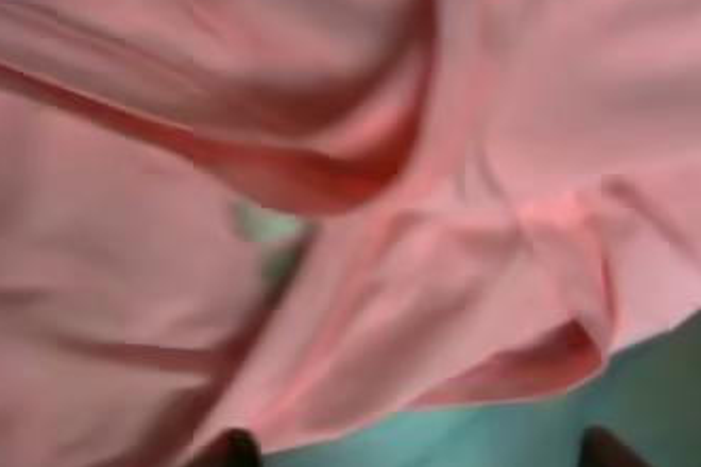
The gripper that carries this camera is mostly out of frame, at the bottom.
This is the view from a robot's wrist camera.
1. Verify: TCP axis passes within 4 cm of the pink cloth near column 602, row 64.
no
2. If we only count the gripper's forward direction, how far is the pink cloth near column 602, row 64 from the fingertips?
7.1 in
